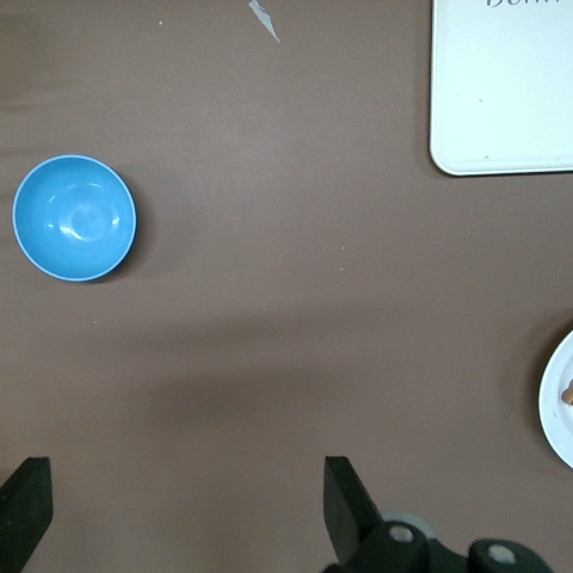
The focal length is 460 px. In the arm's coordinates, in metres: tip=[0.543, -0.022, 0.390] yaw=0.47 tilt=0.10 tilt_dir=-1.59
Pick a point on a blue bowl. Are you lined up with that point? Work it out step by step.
Blue bowl: at (73, 205)
Going straight down, the gripper lands at: (225, 286)
Offset right in the picture ≈ -0.172 m
Offset up in the picture ≈ 0.099 m
Picture right, in the arm's axes = (cos(yaw), sin(yaw)) = (cos(0.47), sin(0.47)) = (0.892, 0.453)
Picture up, in the arm's axes = (-sin(yaw), cos(yaw)) = (-0.453, 0.892)
Move = offset right × picture right + offset up × picture up = -0.172 × (0.892, 0.453) + 0.099 × (-0.453, 0.892) = (-0.198, 0.010) m
Goal = tip + move = (0.543, -0.022) + (-0.198, 0.010) = (0.345, -0.012) m
Distance to move = √((-0.198)² + 0.010²) = 0.198 m
Lined up (within 0.02 m)? 0.198 ≥ 0.02, so no
